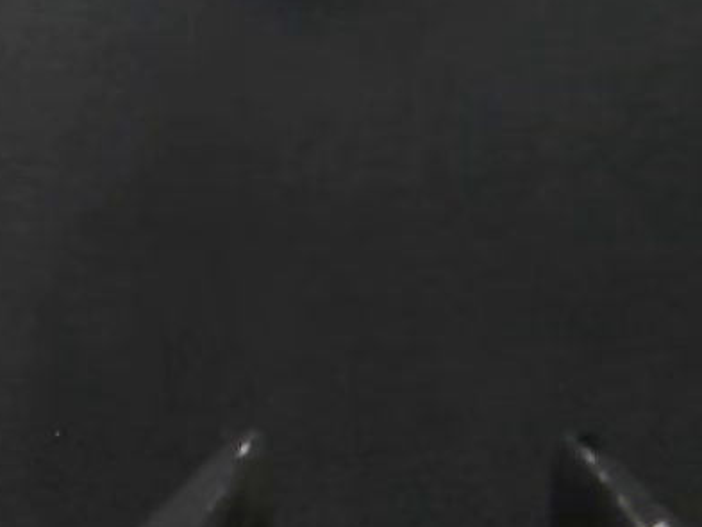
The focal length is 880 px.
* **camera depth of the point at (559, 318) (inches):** 12.8
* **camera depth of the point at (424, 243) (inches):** 13.9
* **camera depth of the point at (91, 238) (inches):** 14.4
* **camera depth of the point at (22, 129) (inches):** 16.1
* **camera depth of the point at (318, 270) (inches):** 13.7
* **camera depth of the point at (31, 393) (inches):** 12.6
